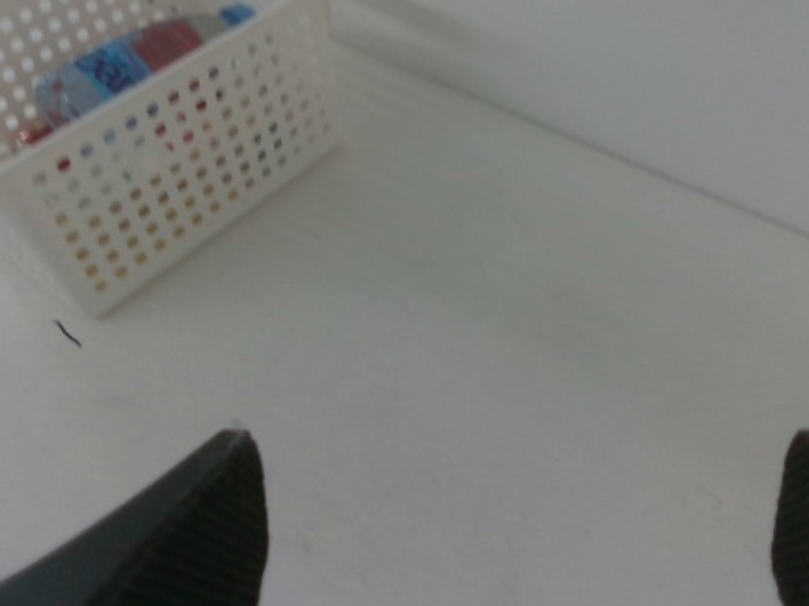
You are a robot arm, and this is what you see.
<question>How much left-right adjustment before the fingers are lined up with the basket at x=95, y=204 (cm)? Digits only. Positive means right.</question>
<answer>-23.1</answer>
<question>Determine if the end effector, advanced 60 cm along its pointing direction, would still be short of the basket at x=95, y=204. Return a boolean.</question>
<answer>False</answer>
